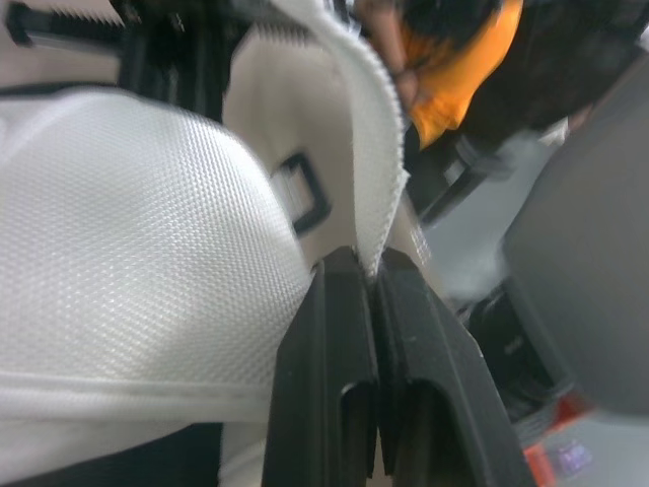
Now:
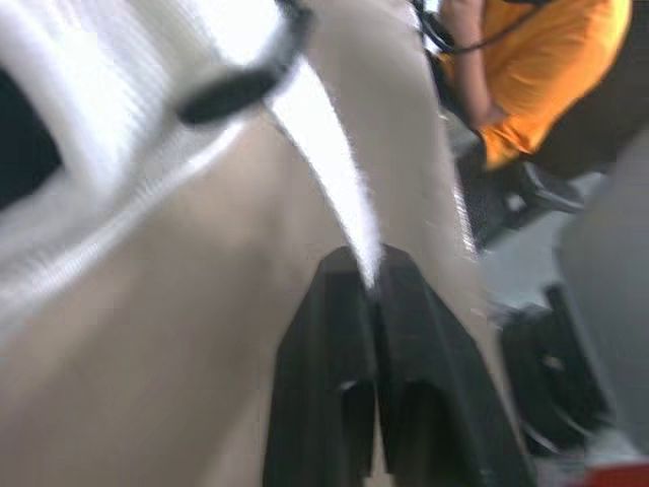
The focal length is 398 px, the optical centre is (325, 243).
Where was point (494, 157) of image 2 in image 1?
[426, 139]
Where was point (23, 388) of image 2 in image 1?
out of view
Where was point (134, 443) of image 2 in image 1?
out of view
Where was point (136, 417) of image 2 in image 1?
out of view
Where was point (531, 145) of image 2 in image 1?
[456, 121]
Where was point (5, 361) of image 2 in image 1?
out of view
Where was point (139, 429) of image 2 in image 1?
out of view
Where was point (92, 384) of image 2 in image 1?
out of view
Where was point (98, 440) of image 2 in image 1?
out of view
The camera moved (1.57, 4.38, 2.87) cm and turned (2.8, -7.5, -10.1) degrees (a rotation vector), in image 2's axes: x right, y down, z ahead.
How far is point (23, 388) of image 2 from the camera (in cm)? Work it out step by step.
In image 1: out of view, so can't triangulate
Estimated depth ≈ 7.5 cm
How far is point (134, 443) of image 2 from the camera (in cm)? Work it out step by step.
In image 1: out of view, so can't triangulate
Estimated depth ≈ 8.0 cm
